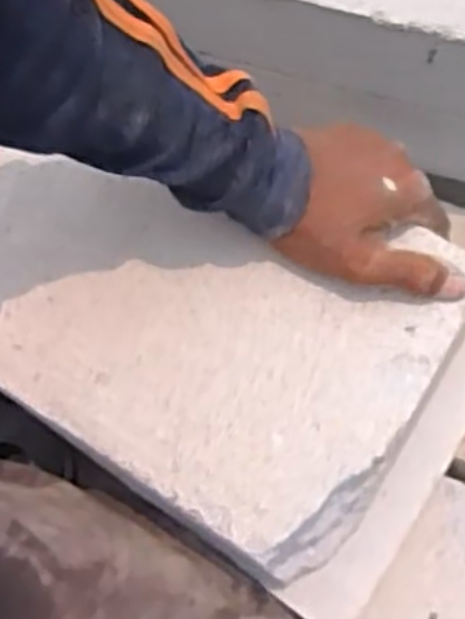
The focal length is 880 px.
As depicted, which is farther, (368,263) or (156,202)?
(156,202)

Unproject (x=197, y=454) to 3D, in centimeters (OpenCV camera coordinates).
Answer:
(-1.7, 7.3, 47.6)

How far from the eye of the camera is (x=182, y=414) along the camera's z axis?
483 mm

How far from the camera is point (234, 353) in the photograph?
49.4 cm

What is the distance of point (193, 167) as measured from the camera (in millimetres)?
429

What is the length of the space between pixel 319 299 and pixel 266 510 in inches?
4.49

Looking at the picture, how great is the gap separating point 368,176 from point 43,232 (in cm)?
19.5

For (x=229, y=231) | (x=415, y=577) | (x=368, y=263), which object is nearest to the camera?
(x=368, y=263)

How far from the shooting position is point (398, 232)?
0.501 meters

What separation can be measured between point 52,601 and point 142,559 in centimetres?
5.2

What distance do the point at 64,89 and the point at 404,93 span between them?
336 mm

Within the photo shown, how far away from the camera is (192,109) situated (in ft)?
1.367

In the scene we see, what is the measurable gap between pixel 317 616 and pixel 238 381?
0.154 m

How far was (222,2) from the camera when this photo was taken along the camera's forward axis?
0.607 meters

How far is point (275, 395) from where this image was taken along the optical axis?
482 mm

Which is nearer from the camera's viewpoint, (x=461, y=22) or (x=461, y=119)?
(x=461, y=22)

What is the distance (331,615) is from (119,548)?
5.05 inches

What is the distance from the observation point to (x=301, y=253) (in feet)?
1.574

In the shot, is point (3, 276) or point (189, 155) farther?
point (3, 276)

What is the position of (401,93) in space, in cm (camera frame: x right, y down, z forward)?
(12.7, -16.2, 64.0)

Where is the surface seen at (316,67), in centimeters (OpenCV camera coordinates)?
(6.3, -18.3, 64.6)

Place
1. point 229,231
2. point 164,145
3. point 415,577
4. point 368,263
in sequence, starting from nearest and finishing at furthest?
point 164,145 < point 368,263 < point 229,231 < point 415,577

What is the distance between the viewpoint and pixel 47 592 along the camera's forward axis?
0.499 metres
